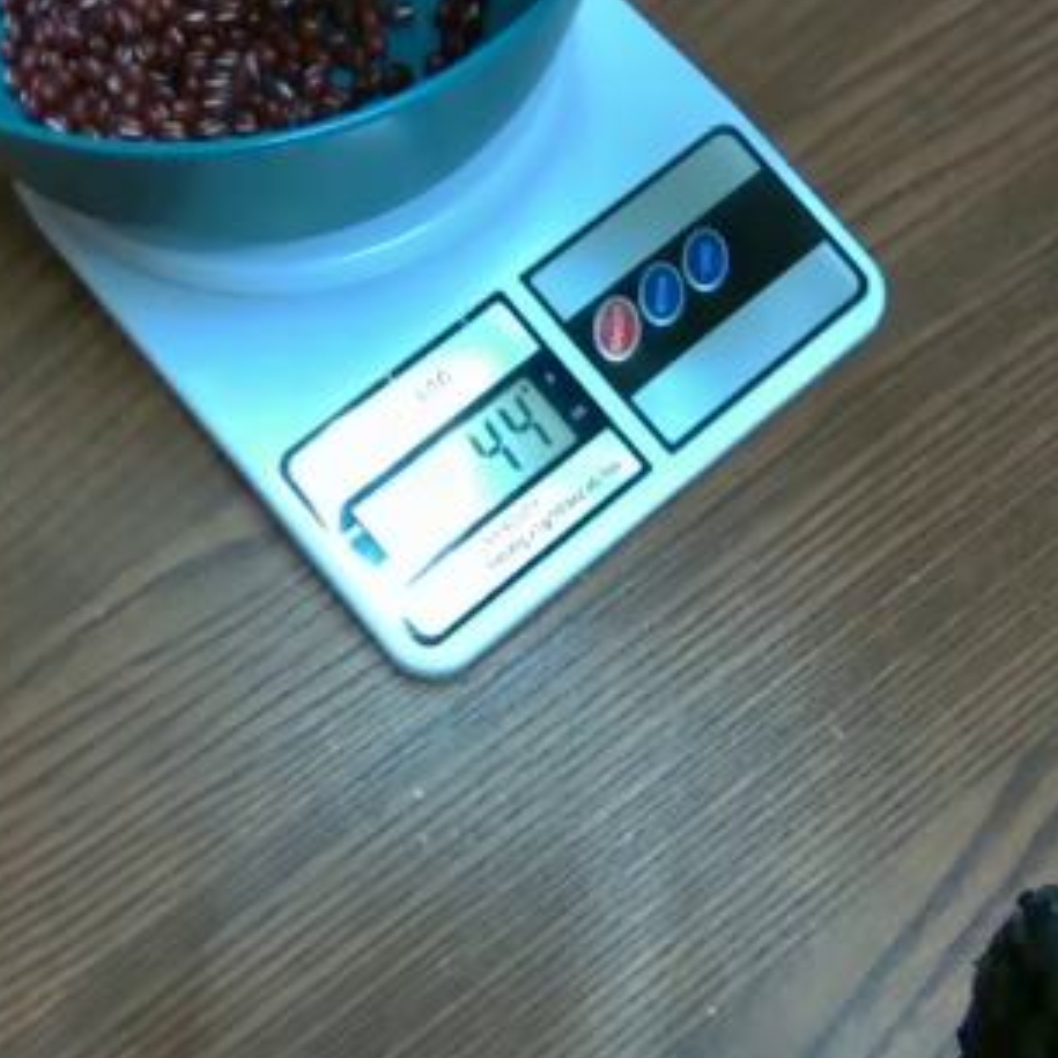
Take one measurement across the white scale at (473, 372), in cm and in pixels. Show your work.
Real size ≈ 15.0 cm
Edge pixels: (224, 448), (691, 65)
Apparent size = √((691 - 224)² + (448 - 65)²) = 604 px
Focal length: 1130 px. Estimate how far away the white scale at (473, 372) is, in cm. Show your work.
Depth = focal length × real size / apparent size = 1130 × 15.0 / 604 = 28.1 cm
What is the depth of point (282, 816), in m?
0.256
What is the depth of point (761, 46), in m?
0.308
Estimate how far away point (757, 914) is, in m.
0.250
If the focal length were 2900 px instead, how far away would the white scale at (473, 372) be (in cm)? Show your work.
Depth = focal length × real size / apparent size = 2900 × 15.0 / 604 = 72.0 cm
